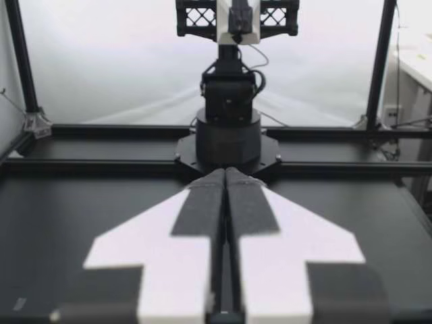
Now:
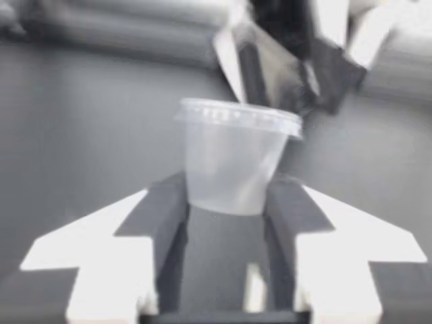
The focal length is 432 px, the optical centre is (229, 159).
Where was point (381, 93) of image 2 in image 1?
[301, 167]
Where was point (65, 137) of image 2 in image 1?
[74, 242]
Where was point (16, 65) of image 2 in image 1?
[21, 188]
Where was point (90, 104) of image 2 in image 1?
[86, 212]
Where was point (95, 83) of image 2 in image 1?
[86, 194]
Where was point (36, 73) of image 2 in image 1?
[39, 193]
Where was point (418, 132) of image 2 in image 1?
[330, 195]
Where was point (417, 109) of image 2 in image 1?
[328, 176]
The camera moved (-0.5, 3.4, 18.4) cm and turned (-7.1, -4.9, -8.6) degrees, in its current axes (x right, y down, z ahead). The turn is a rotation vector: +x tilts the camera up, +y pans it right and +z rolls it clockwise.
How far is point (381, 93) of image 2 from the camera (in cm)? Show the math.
Match in image 1: (301, 167)
Lens distortion: small
Without the rotation = (301, 167) rotated by (7.1, 4.9, 8.6) degrees = (342, 127)
Parallax in x = 342 − 381 = -39 px
Pixels from centre = 342 − 229 = 113 px
Depth = (focal length × move right − pixels from centre × move ahead) ÷ parallax = (432 × (-0.5) − 113 × 18.4) ÷ (-39) = (-216 − 2079.2) ÷ (-39) = -2295.2 ÷ (-39) = 58.9 cm
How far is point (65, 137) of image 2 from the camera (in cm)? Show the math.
Match in image 1: (74, 242)
Lens distortion: small
Without the rotation = (74, 242) rotated by (7.1, 4.9, 8.6) degrees = (110, 166)
Parallax in x = 110 − 65 = 45 px
Pixels from centre = 110 − 229 = -119 px
Depth = (focal length × move right − pixels from centre × move ahead) ÷ parallax = (432 × (-0.5) − (-119) × 18.4) ÷ 45 = (-216 − (-2189.6)) ÷ 45 = 1973.6 ÷ 45 = 43.9 cm
